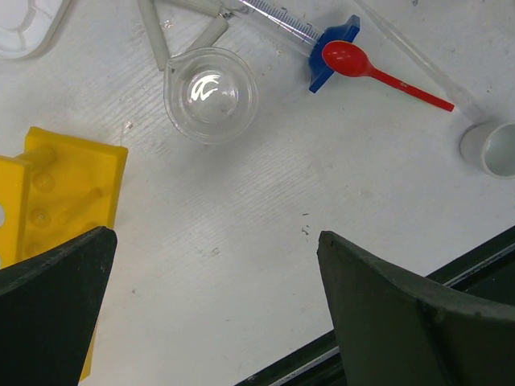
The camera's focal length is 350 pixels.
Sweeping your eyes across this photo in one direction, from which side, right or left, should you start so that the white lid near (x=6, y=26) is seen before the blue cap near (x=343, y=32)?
left

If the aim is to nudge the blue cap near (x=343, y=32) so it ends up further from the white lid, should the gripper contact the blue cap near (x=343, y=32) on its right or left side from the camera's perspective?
left

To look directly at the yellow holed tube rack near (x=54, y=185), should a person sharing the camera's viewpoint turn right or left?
left

